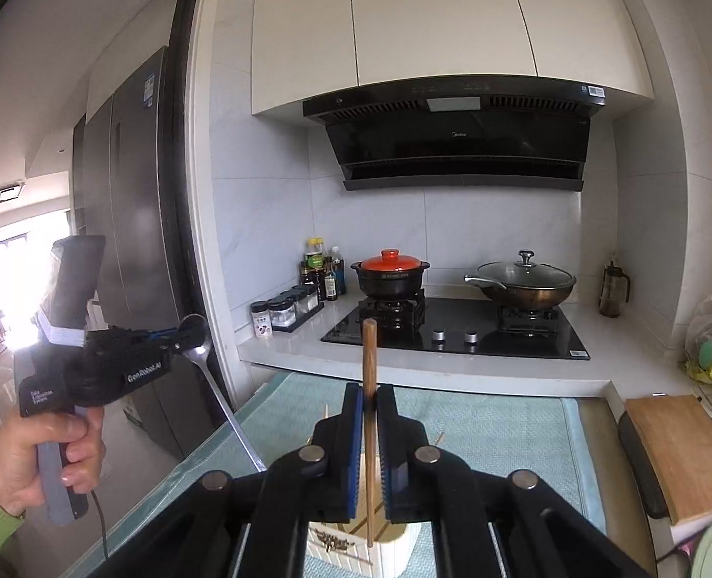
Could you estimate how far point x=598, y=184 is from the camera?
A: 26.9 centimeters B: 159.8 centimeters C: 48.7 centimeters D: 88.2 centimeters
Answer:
D: 88.2 centimeters
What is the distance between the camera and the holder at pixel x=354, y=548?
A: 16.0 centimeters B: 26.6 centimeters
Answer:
B: 26.6 centimeters
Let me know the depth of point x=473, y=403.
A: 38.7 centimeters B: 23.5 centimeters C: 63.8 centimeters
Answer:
C: 63.8 centimeters
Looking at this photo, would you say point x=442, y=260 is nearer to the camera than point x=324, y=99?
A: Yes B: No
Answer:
B: No
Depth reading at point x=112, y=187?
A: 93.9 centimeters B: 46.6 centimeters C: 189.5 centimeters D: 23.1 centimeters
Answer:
A: 93.9 centimeters
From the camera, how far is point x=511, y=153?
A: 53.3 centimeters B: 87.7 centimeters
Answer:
B: 87.7 centimeters
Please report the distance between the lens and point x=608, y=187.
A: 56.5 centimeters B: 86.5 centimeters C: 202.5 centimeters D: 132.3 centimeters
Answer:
B: 86.5 centimeters
